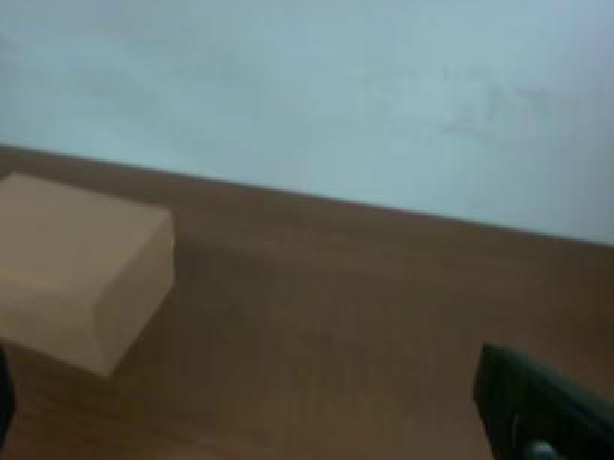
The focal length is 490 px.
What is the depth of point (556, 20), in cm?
52.8
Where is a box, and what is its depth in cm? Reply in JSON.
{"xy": [44, 263], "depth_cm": 41.7}
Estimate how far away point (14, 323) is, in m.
0.450
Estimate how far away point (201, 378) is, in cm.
44.8
